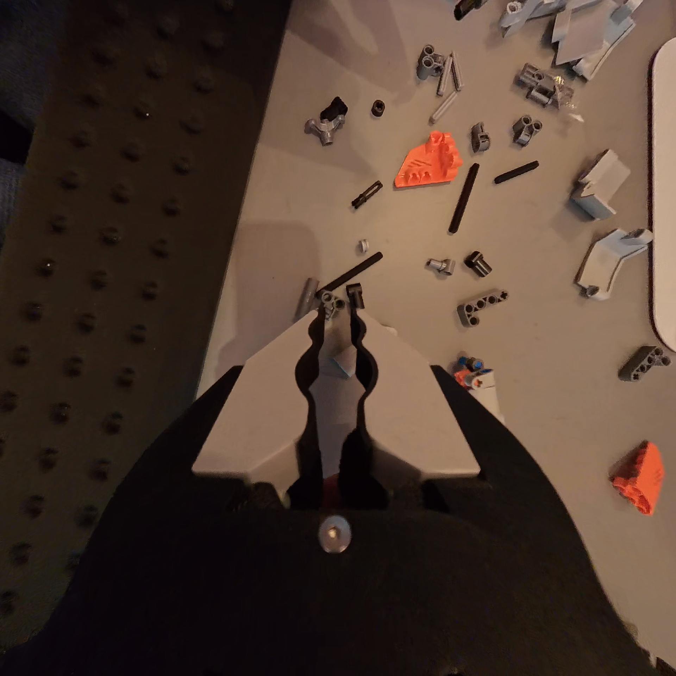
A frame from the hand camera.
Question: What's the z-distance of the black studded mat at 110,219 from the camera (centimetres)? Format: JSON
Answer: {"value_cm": 13.8}

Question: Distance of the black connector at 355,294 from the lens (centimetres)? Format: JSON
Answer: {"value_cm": 16.5}

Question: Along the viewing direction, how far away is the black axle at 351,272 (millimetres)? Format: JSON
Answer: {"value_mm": 170}

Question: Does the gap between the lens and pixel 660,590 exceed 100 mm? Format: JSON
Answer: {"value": true}

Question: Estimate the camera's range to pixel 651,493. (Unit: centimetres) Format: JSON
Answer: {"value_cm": 17.7}

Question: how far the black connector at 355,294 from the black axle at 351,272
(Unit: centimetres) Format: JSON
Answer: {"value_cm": 1.5}

